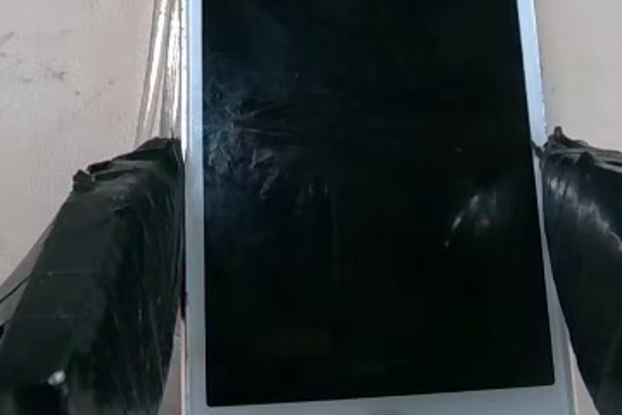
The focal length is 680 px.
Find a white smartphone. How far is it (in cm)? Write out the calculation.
Position in the image: (377, 363)
Endpoints: (186, 136), (545, 135)
Span in pixels = sqrt((545 - 186)**2 + (136 - 135)**2) = 359 px
Physical span ~ 5.2 cm
Distance from the camera = focal length * physical span / span in pixels = 680 * 5.2 / 359 = 9.8 cm
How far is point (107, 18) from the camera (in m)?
0.113
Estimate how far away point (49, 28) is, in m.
0.110
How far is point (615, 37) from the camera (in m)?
0.122
